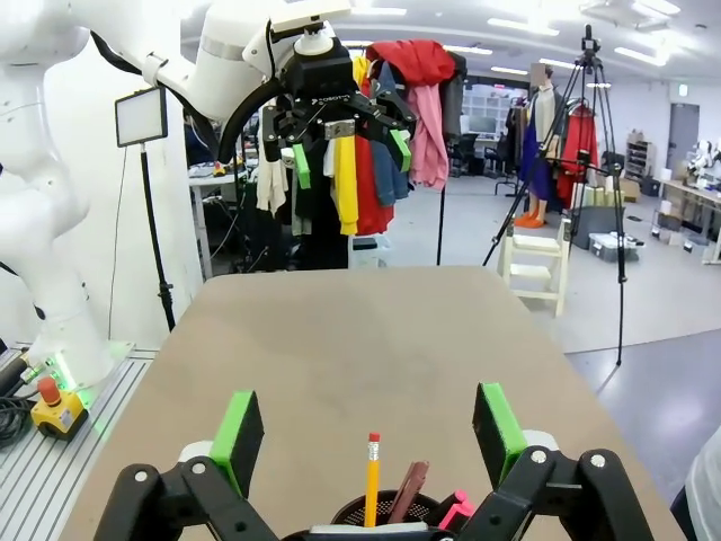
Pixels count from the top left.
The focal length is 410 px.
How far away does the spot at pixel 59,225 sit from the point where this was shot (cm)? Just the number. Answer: 58.5
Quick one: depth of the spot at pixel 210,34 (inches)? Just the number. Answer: 16.1
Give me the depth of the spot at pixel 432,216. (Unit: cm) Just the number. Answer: 467.7
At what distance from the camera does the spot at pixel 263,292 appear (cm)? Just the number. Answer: 75.2
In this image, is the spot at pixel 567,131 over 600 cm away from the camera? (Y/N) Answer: N
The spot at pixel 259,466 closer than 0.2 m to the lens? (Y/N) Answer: N
